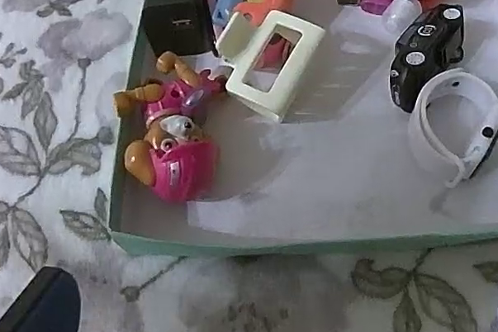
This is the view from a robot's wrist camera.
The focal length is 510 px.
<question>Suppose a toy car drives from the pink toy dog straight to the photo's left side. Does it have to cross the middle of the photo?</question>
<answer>No.</answer>
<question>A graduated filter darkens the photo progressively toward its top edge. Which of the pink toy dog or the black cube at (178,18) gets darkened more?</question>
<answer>The black cube.</answer>
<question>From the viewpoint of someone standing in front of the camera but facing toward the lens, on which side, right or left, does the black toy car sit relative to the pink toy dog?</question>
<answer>Left.</answer>
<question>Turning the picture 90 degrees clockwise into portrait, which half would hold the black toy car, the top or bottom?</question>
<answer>Bottom.</answer>
